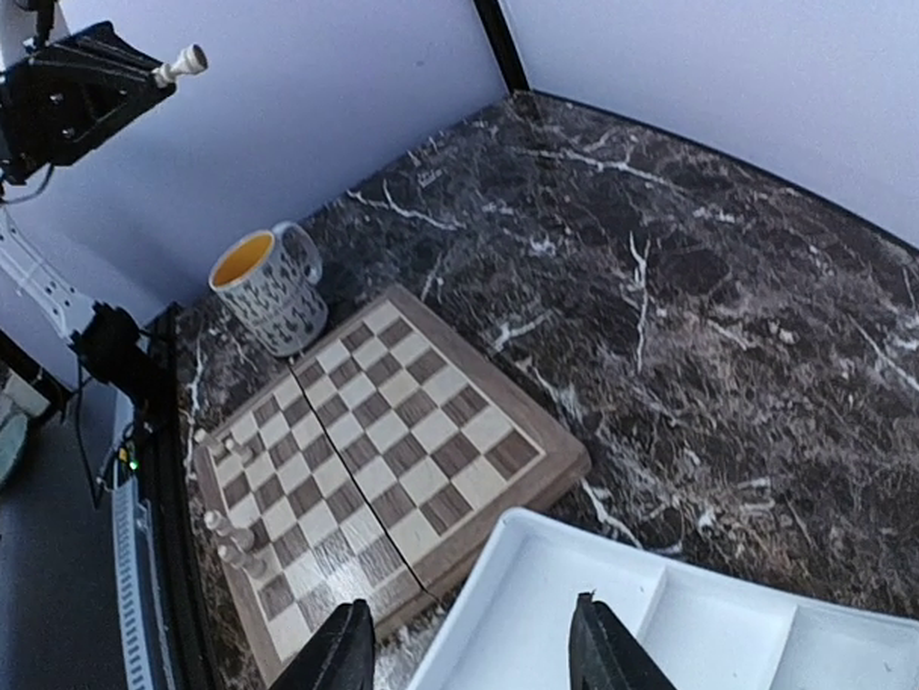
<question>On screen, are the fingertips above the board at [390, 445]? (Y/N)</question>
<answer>N.</answer>
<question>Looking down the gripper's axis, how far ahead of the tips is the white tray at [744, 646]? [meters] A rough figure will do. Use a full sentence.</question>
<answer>The approach-axis offset between the TCP and the white tray at [744, 646] is 0.08 m.</answer>
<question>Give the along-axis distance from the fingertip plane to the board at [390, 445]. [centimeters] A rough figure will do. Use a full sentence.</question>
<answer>In the pointing direction, the distance still to close between the jaws and the board at [390, 445] is 27 cm.</answer>
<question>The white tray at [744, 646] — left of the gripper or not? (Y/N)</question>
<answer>N</answer>
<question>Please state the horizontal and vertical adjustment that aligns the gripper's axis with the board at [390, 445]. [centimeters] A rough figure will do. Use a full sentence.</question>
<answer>To center the board at [390, 445] on the tool axis, the gripper moves 6 cm to the left and 14 cm down.</answer>
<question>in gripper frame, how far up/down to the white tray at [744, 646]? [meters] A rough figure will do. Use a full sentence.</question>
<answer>The TCP, moving up or down in gripper coordinates to center on the white tray at [744, 646], needs to go 0.16 m down.</answer>
